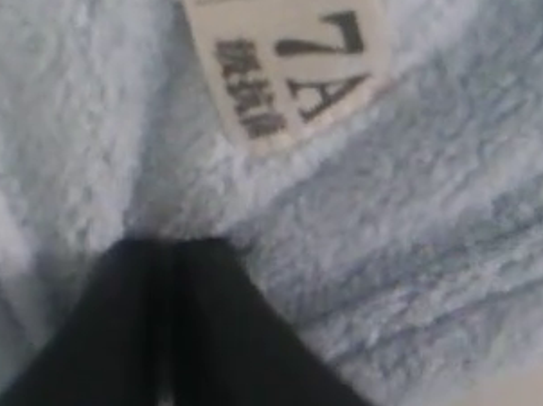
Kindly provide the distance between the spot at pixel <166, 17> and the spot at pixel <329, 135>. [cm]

2.5 cm

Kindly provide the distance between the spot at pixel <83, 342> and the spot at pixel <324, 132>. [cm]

3.9 cm

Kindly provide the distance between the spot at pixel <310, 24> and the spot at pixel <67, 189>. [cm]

3.7 cm

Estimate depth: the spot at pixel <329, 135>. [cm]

10.9 cm

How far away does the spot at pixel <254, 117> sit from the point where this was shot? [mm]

106 mm

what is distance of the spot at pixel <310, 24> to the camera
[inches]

3.9 in

